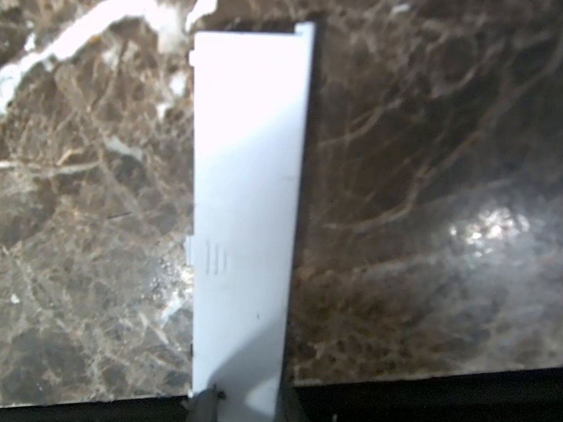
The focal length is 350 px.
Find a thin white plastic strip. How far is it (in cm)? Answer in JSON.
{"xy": [252, 69], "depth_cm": 7.5}
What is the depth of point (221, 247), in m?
0.09
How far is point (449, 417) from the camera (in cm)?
8.4
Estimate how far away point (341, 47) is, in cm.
7.3
